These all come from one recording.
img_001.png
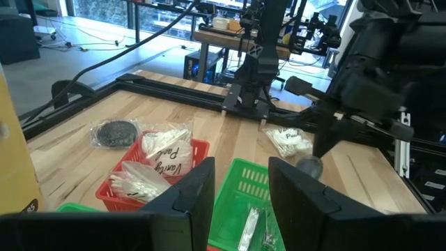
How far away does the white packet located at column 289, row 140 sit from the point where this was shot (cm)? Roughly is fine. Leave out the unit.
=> 49
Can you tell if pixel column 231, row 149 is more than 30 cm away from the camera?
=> Yes
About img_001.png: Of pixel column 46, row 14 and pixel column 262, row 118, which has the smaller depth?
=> pixel column 262, row 118
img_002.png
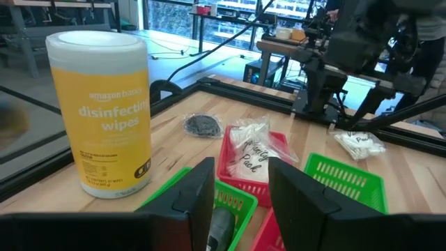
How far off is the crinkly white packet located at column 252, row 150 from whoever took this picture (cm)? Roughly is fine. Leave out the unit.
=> 37
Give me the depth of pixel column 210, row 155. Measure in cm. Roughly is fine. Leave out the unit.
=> 45
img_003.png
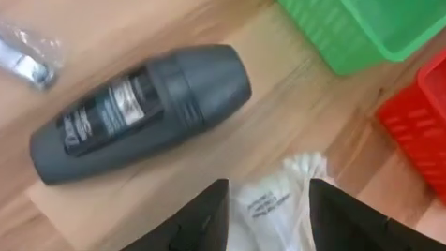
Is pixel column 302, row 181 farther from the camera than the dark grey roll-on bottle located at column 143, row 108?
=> Yes
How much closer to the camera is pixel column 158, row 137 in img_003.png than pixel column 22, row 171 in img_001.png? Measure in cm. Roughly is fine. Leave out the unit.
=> 9
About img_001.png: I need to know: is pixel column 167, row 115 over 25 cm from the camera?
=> Yes
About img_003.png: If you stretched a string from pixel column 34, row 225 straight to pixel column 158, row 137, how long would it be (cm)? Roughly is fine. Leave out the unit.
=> 8
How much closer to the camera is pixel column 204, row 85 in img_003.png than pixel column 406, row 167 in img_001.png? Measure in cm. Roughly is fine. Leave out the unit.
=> 36
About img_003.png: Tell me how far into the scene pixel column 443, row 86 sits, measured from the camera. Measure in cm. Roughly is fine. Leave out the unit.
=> 22
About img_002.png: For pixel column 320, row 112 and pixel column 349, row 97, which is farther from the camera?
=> pixel column 349, row 97
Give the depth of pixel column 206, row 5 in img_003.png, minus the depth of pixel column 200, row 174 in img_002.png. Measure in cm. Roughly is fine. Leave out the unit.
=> 12
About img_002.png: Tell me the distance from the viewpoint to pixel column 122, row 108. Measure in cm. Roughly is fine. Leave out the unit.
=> 27
